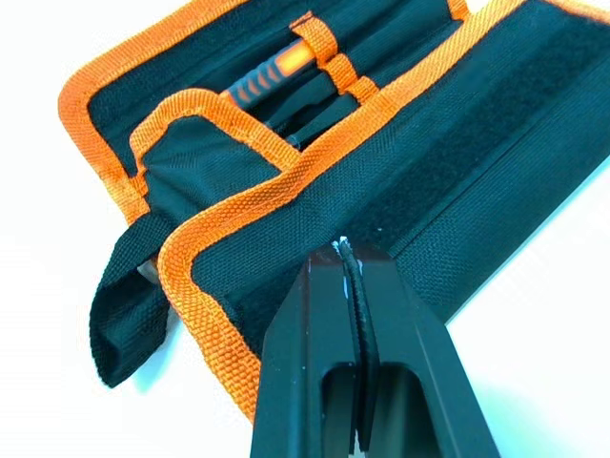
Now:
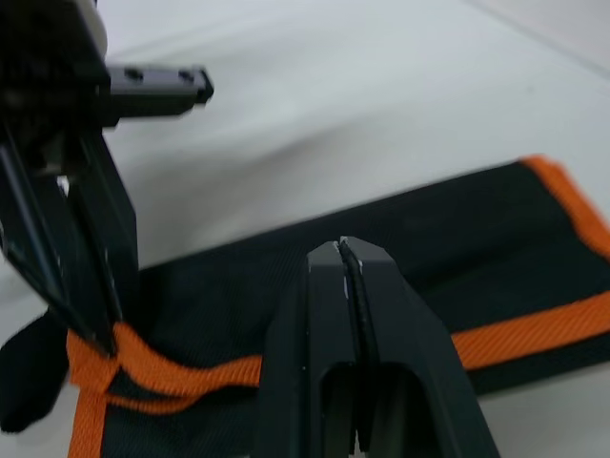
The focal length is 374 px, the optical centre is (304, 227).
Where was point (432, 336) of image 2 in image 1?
on the gripper
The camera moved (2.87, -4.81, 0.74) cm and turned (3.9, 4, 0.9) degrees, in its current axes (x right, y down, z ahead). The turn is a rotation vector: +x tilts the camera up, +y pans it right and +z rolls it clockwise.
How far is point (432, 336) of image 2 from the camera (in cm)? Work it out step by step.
Match in image 1: it moves with the camera, so can't triangulate
Depth ~ 6.3 cm
